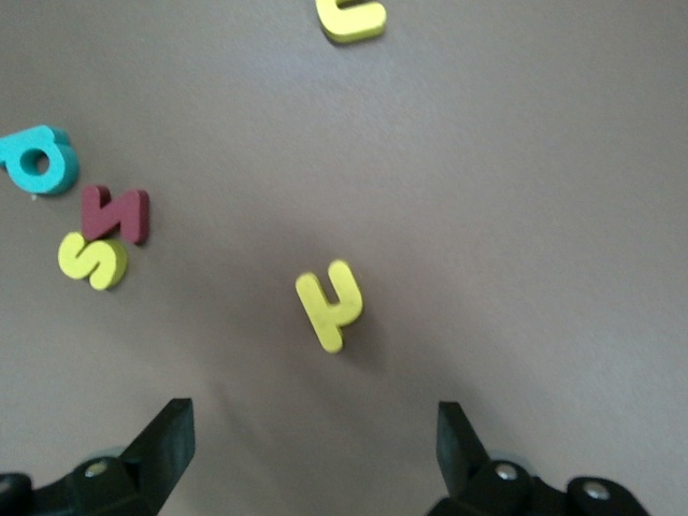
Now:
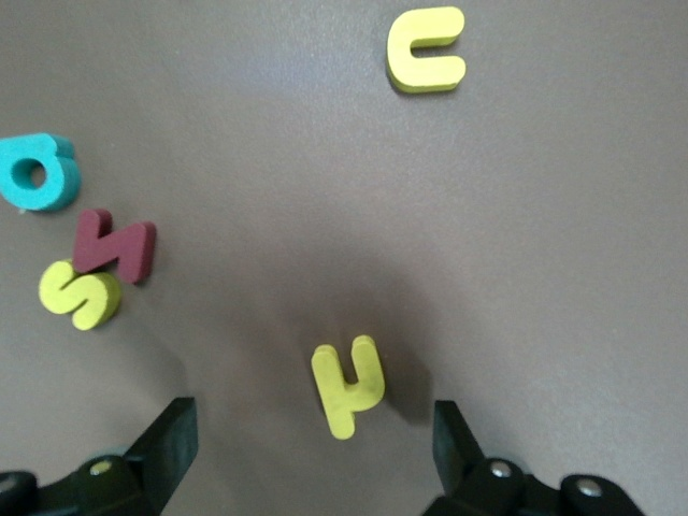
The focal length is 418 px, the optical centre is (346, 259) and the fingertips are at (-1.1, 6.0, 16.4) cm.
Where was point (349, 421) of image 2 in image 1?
[336, 335]
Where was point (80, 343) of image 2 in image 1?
[99, 303]
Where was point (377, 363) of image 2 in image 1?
[353, 281]
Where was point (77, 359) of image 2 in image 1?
[99, 319]
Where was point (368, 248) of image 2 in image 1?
[331, 184]
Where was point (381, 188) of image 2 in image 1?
[332, 129]
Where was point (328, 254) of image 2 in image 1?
[297, 194]
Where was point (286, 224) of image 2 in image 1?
[257, 173]
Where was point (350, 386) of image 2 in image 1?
[332, 305]
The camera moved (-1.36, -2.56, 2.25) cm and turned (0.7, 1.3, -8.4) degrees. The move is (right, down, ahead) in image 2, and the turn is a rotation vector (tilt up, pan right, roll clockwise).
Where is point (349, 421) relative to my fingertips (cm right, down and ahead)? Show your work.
Same point in image 1: (336, 335)
Lens distortion: small
With the camera's turn undone = (336, 335) rotated by (-0.7, -1.3, 8.4) degrees = (315, 337)
Disparity in y = 337 − 421 = -84 px
Pixels from centre = 337 − 259 = 78 px
Depth = (focal length × move down − pixels from centre × move ahead) / disparity = (418 × (-2.56) − 78 × 2.25) / (-84) = (-1070.08 − 175.5) / (-84) = -1245.58 / (-84) = 14.8 cm
Right of the camera = (x − centre x) × depth / focal length = (349 − 346) × 14.8 / 418 = 0.1 cm
Down from the camera = (y − centre y) × depth / focal length = (421 − 259) × 14.8 / 418 = 5.7 cm
From the fingertips = (right, down, depth) − fingertips = (0.1, 5.7, 14.8) − (-1.1, 6.0, 16.4) = (1.2, -0.3, -1.6) cm
Between the fingers? yes
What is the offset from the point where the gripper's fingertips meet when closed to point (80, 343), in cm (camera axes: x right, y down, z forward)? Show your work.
Same point in image 1: (99, 303)
Lens distortion: small
With the camera's turn undone = (99, 303) rotated by (-0.7, -1.3, 8.4) degrees = (82, 271)
Disparity in y = 271 − 343 = -72 px
Pixels from centre = 271 − 259 = 12 px
Depth = (focal length × move down − pixels from centre × move ahead) / disparity = (418 × (-2.56) − 12 × 2.25) / (-72) = (-1070.08 − 27) / (-72) = -1097.08 / (-72) = 15.2 cm
Right of the camera ≈ -9.8 cm
Down from the camera ≈ 3.1 cm
From the fingertips = (right, down, depth) − fingertips = (-9.8, 3.1, 15.2) − (-1.1, 6.0, 16.4) = (-8.7, -2.9, -1.2) cm
Between the fingers? no
